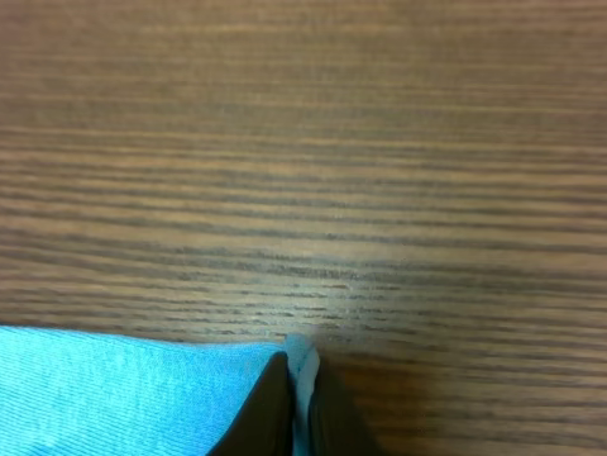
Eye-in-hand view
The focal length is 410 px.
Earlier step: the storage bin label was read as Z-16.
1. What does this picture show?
A dark gripper is at the edge of a piece of bright blue fabric lying on a brown wood-grain surface.
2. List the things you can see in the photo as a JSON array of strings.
["blue fabric", "brown wood-grain surface", "dark gripper tips"]
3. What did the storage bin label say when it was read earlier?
The storage bin label said Z-16.
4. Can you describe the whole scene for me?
The view is a close-up of a brown surface with dark and light wood-grain stripes running across it. A bright blue piece of fabric fills the lower left corner, and its edge is bunched up between dark gripper tips at the bottom of the view.
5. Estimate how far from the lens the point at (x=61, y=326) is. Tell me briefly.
Around 115 millimetres.
